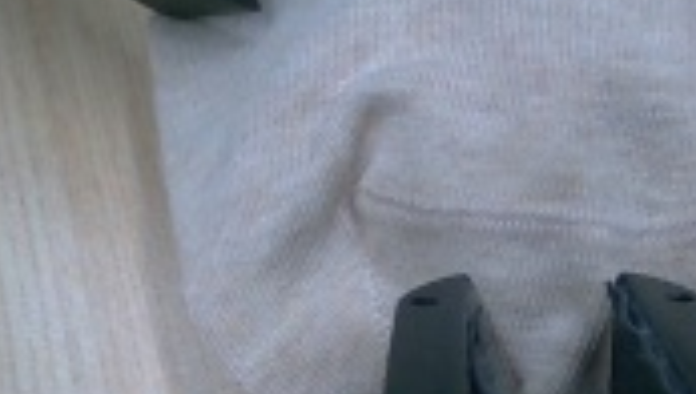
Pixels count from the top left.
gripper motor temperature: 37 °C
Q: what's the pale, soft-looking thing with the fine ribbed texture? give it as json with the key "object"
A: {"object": "knitted fabric"}
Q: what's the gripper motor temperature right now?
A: 37 °c
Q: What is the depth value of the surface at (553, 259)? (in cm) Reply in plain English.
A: I'd say 9.2 cm.
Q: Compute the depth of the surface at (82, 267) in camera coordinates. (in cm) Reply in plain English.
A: 13.6 cm, roughly.
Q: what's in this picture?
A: a close-up, slightly blurry view of a pale knitted fabric with a seam and some folds, lying on a light wood-look surface, with dark gripper fingers at the bottom.
